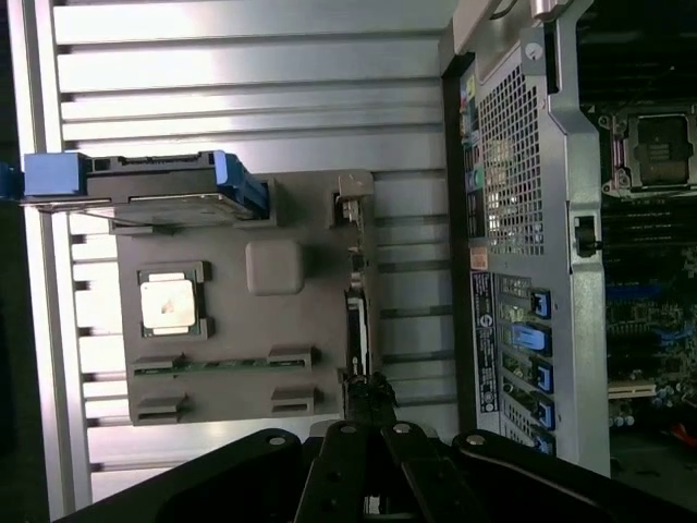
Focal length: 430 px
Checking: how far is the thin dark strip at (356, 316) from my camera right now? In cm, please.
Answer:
28.9
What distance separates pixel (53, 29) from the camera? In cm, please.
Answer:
35.9
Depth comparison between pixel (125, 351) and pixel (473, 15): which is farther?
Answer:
pixel (125, 351)
